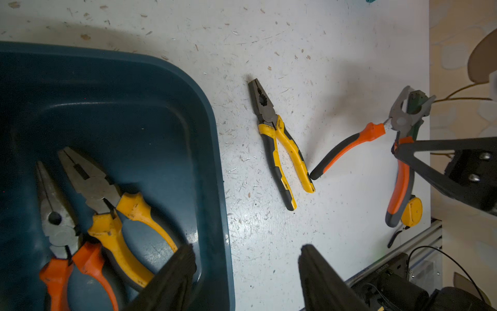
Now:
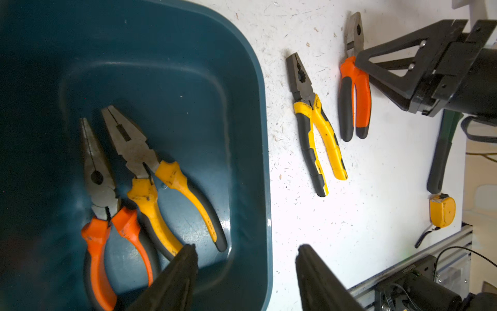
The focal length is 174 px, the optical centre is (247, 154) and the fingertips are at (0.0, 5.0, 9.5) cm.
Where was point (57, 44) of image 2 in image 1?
[5, 94]
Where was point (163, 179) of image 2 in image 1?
[124, 212]
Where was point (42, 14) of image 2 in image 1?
out of view
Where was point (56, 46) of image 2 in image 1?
[4, 95]
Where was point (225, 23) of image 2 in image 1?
[171, 69]
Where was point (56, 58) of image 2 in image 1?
[7, 105]
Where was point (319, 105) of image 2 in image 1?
[282, 125]
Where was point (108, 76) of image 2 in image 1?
[64, 117]
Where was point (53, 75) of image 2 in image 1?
[4, 122]
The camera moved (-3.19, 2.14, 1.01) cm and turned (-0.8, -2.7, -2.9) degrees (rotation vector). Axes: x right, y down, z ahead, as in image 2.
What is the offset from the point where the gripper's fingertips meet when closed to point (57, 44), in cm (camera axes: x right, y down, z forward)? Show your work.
Match in image 1: (5, 94)
Lens distortion: small, but non-square pixels can throw off triangulation
Estimated depth ≈ 12.1 cm
Right of the camera ≈ -13.3 cm
Down from the camera ≈ -7.2 cm
From the fingertips = (right, down, depth) - fingertips = (-13.3, -7.2, 12.1) - (0.0, 5.0, 9.5) = (-13.3, -12.2, 2.6) cm
Between the fingers? no
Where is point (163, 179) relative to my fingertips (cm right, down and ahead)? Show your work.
Match in image 1: (124, 212)
Lens distortion: small
With the camera's turn undone = (124, 212) rotated by (0.8, 2.7, 2.9) degrees = (134, 202)
Disparity in x = 134 - 163 = -29 px
Pixels from centre = 134 - 247 = -113 px
Depth = (focal length * move right - pixels from centre * move ahead) / disparity = (174 * (-3.19) - (-113) * 1.01) / (-29) = (-555.06 - (-114.13)) / (-29) = -440.93 / (-29) = 15.2 cm
Right of the camera ≈ -7.4 cm
Down from the camera ≈ 2.0 cm
From the fingertips = (right, down, depth) - fingertips = (-7.4, 2.0, 15.2) - (0.0, 5.0, 9.5) = (-7.4, -3.0, 5.7) cm
Between the fingers? no
